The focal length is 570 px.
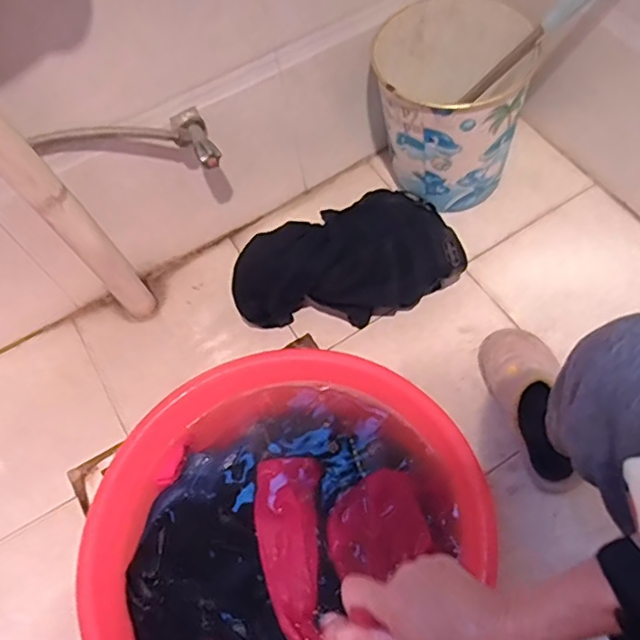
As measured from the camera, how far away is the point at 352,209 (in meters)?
0.885

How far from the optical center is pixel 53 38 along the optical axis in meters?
0.697

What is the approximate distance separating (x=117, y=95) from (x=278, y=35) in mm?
247

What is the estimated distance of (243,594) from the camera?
67.5 centimetres

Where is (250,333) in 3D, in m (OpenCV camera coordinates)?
(-0.115, 0.023, 0.973)

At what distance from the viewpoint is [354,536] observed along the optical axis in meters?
0.686

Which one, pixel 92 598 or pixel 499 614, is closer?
pixel 499 614

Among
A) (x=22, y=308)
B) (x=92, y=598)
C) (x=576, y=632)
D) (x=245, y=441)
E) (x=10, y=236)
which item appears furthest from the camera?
(x=22, y=308)

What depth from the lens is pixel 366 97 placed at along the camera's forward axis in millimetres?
1017

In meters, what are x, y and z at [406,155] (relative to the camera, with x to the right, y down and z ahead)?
(0.146, -0.276, 0.968)

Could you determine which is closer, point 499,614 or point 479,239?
point 499,614

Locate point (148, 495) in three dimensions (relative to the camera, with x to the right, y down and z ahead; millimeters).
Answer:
(-216, 223, 739)

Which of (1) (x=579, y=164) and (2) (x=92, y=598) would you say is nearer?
(2) (x=92, y=598)

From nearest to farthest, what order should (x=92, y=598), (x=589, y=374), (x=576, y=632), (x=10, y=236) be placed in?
(x=576, y=632)
(x=589, y=374)
(x=92, y=598)
(x=10, y=236)

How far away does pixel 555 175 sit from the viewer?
1056mm

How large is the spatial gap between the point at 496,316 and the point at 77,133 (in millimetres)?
672

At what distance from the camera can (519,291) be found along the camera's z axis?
3.141ft

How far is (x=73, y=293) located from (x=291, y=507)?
565 millimetres

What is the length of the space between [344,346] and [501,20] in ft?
1.878

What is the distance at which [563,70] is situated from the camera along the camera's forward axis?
0.965 meters

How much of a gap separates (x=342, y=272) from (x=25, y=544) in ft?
1.983

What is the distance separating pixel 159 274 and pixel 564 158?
784 millimetres

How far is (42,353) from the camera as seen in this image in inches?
39.82
